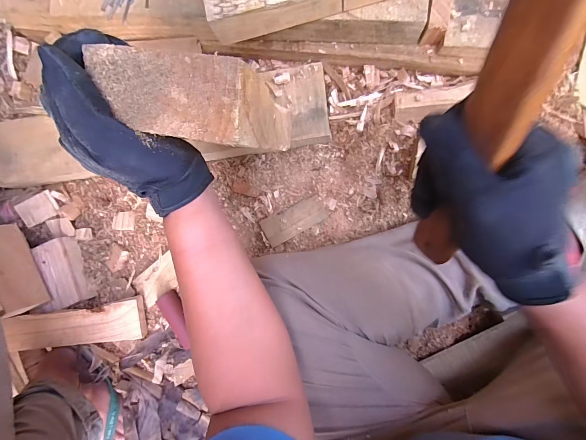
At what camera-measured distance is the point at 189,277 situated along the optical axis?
28.1cm

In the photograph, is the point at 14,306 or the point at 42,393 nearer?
the point at 42,393

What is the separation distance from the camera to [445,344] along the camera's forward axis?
0.49 m

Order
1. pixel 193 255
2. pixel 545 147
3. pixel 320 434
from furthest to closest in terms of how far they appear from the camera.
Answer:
pixel 320 434 → pixel 193 255 → pixel 545 147

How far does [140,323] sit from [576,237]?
2.244 ft

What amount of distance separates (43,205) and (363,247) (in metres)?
0.60

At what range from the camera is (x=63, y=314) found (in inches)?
20.79

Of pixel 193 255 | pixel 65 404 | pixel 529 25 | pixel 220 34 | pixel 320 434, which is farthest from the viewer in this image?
pixel 65 404

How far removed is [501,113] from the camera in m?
0.17

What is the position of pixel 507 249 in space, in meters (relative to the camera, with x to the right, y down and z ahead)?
(0.142, 0.019, 0.199)

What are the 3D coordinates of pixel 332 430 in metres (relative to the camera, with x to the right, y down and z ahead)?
(0.046, 0.248, 0.354)

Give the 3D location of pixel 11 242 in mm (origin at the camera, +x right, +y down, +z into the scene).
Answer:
(-501, 40, 534)

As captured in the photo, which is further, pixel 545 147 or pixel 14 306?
pixel 14 306

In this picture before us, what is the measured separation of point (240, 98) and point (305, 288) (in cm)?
24.2

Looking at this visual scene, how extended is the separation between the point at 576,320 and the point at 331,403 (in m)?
0.26

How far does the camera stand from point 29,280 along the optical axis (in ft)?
1.76

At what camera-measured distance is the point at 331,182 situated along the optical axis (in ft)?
1.67

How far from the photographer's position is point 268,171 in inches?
21.10

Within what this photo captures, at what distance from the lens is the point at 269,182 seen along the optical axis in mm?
540

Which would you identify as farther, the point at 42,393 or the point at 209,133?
the point at 42,393

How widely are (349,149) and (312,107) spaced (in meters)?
0.09

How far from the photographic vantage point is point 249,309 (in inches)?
11.68

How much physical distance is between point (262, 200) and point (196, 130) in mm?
305
